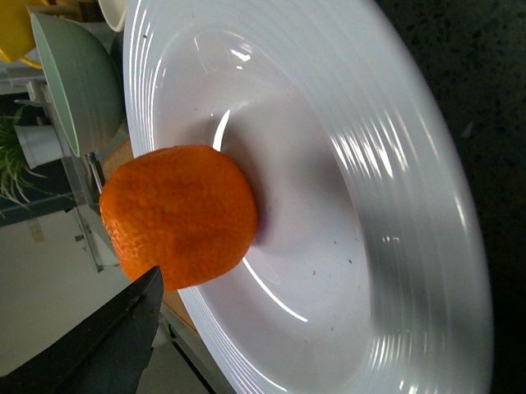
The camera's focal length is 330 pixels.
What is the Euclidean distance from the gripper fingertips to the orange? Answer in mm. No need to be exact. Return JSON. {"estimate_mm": 57}
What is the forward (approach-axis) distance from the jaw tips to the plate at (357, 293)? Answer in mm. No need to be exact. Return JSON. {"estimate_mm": 14}
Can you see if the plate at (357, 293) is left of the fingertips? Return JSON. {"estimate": false}
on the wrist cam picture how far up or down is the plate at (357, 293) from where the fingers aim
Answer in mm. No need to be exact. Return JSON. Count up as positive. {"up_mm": -23}
